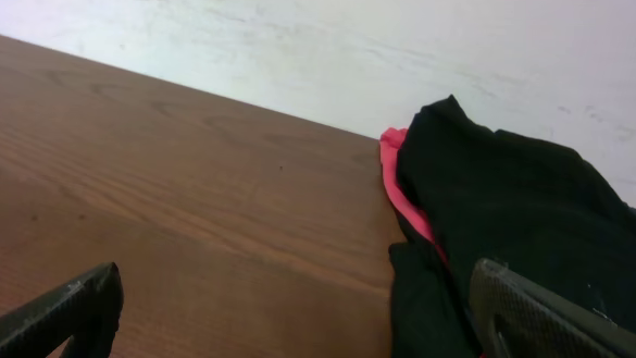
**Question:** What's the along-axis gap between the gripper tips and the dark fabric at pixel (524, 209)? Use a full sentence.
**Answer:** The approach depth from the fingertips to the dark fabric at pixel (524, 209) is about 27.6 centimeters.

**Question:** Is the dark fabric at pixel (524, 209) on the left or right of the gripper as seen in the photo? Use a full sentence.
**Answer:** The lateral correction needed for the dark fabric at pixel (524, 209) is to the right.

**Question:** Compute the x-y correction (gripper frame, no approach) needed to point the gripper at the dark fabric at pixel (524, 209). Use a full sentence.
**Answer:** To line the gripper up with the dark fabric at pixel (524, 209) in its own frame, it should move 26.7 centimeters right and 14.9 centimeters down.

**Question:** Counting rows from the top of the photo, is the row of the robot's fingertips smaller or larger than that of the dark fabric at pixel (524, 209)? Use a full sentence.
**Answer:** The row number is larger for the robot's fingertips.

